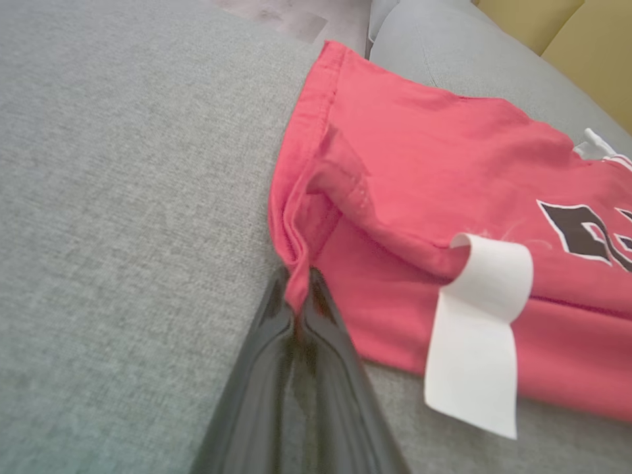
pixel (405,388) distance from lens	0.09 metres
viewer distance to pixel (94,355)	0.07 metres
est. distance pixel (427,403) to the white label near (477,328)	0.03 metres
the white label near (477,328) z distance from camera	0.10 metres
